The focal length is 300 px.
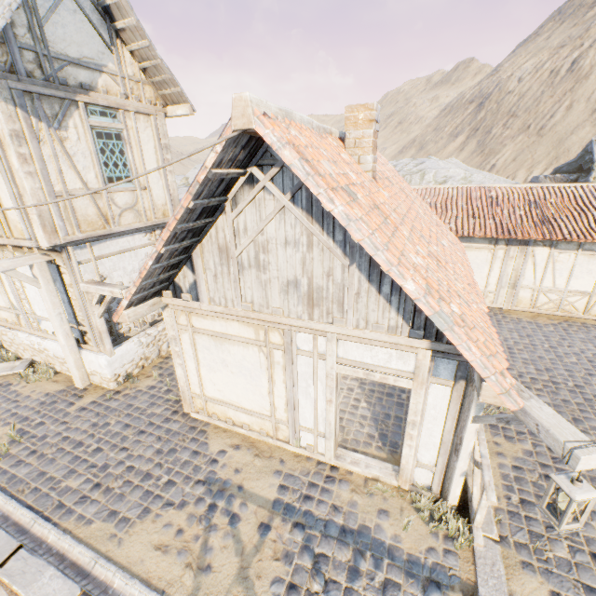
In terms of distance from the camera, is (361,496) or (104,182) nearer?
(361,496)

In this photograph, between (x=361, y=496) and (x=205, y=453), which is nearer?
(x=361, y=496)

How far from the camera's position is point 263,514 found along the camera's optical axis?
5.05 meters

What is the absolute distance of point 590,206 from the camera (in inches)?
429

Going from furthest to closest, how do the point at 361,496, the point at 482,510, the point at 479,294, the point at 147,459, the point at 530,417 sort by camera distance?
1. the point at 147,459
2. the point at 479,294
3. the point at 361,496
4. the point at 482,510
5. the point at 530,417

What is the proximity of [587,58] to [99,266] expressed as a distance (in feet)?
208

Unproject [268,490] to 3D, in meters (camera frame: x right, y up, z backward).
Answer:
(-0.53, -3.50, -5.43)

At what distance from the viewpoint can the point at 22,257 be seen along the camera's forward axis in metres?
6.59

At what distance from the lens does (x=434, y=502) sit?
203 inches

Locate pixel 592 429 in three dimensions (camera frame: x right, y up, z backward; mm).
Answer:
(6398, -2860, -6469)

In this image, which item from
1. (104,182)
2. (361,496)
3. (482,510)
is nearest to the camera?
(482,510)

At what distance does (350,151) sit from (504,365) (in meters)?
4.22

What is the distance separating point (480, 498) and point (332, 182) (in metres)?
4.98

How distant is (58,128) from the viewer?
6254 millimetres

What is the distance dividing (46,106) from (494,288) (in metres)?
14.7

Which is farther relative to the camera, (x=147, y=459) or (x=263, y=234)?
(x=147, y=459)

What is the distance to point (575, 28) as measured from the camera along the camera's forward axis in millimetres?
50062

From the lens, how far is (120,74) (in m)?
7.38

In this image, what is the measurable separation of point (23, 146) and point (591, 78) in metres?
59.6

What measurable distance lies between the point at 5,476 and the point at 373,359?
24.4ft

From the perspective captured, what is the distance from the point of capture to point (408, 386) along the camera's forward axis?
15.1 feet

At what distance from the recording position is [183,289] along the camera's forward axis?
18.4 ft

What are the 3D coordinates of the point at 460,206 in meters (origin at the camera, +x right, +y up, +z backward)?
(6.77, 3.82, -12.41)
